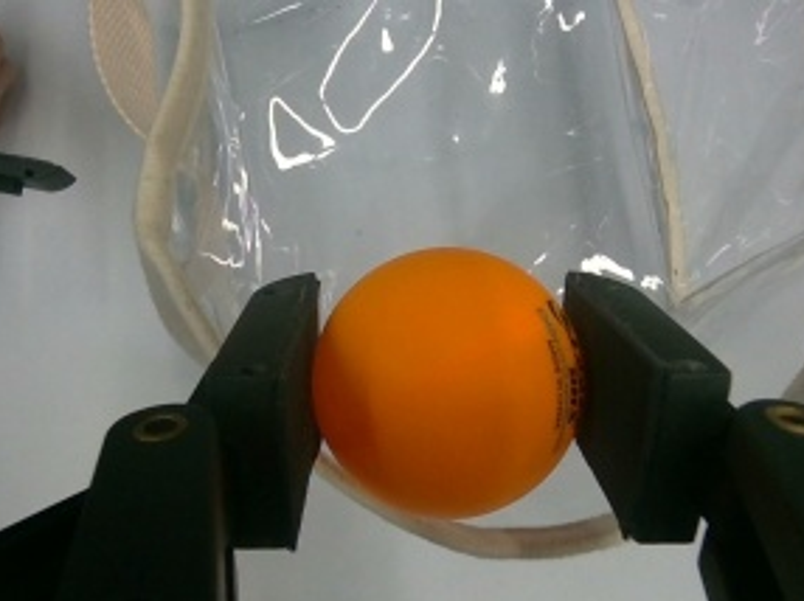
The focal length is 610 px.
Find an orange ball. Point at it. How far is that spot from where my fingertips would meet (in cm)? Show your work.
Where the fingertips would meet: at (446, 372), depth: about 11.2 cm
Orange ball: at (445, 369), depth: about 8.6 cm
Forward = object depth - fingertip depth = 8.6 - 11.2 = -2.6 cm
Right of the fingertips: about -0.2 cm
Down from the fingertips: about -0.2 cm
Total distance = sqrt(forward^2 + right^2 + down^2) = sqrt((-2.6)^2 + (-0.2)^2 + (-0.2)^2) = 2.6 cm
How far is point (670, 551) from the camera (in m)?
0.303
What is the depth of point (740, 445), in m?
0.071
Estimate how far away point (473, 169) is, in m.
0.326
